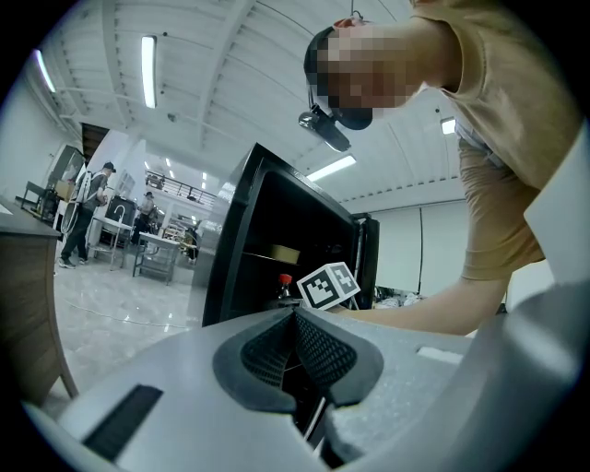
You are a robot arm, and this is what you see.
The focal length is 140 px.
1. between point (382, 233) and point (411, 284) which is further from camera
Point (382, 233)
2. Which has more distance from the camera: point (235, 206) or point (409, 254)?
Point (409, 254)
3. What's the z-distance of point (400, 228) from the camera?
2.73 m
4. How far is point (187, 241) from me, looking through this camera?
2.81 m
